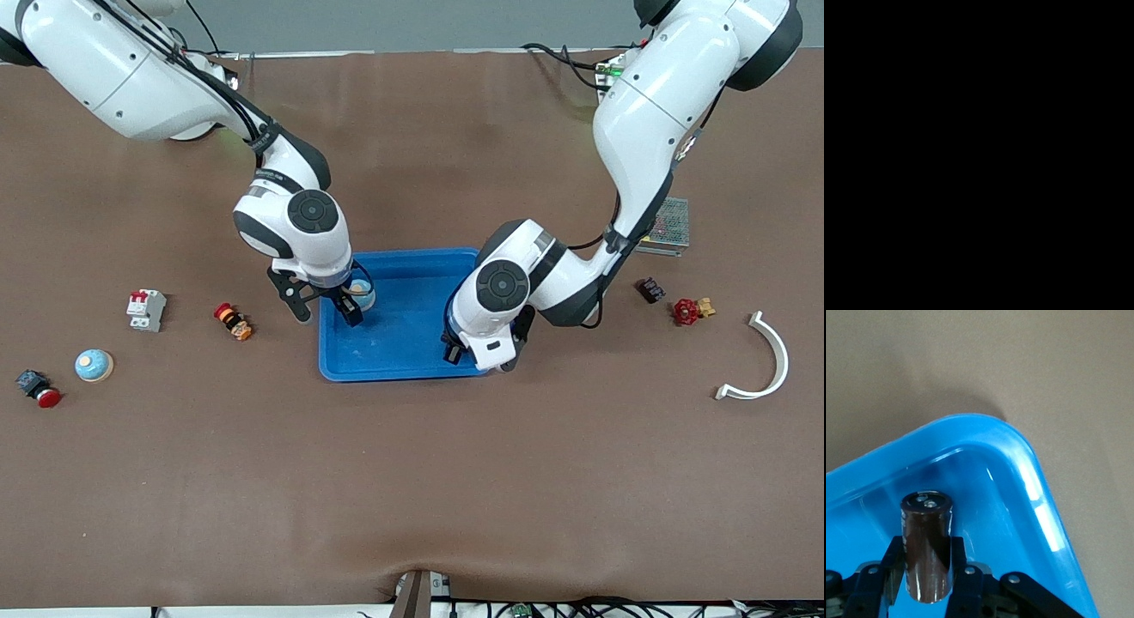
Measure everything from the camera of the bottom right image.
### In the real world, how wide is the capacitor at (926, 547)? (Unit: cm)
2.7 centimeters

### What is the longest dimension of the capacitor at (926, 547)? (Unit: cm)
6.6 centimeters

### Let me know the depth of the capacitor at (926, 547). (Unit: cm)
13.8 centimeters

